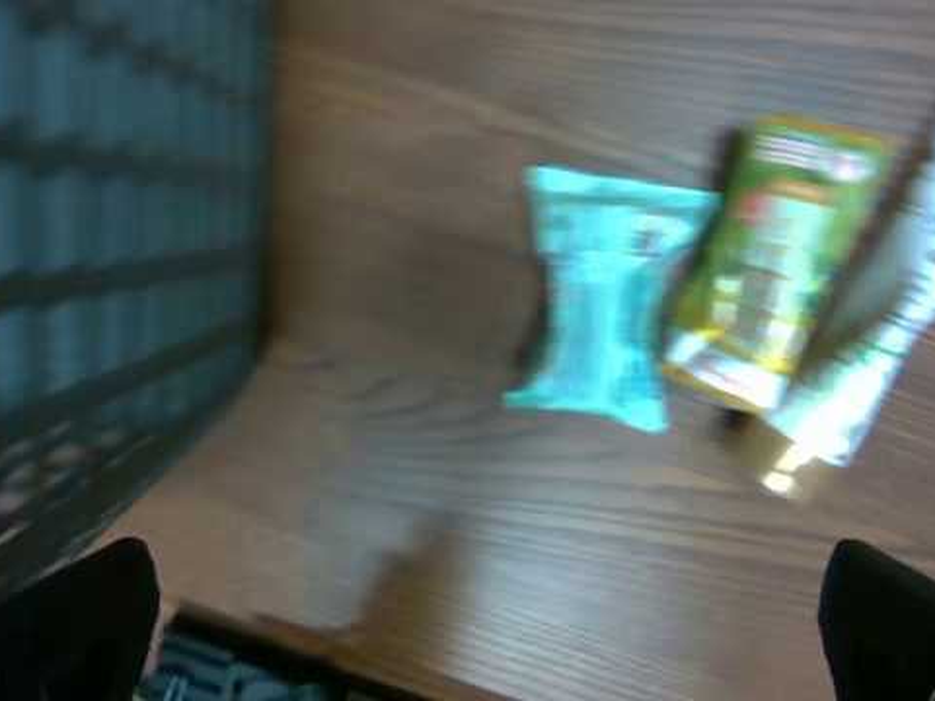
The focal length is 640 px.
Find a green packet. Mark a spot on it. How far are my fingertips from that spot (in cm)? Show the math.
Where the fingertips would meet: pixel (471, 576), depth ≈ 9.5 cm
Green packet: pixel (811, 164), depth ≈ 27.5 cm
Forward = object depth - fingertip depth = 27.5 - 9.5 = 18.0 cm
Right of the fingertips ≈ 14.7 cm
Down from the fingertips ≈ -11.6 cm
Distance = sqrt(forward^2 + right^2 + down^2) = sqrt(18.0^2 + 14.7^2 + (-11.6)^2) = 26.0 cm
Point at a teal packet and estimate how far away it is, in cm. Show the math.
Position in the image: (620, 226)
Edges: (586, 411), (623, 180)
Span in the image = sqrt((623 - 586)^2 + (411 - 180)^2) = 234 px
True span ≈ 11.9 cm
Depth = focal length * true span / span in the image = 640 * 11.9 / 234 = 32.5 cm
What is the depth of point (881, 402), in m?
0.34
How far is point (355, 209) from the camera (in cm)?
35.9
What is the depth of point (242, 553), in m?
0.42
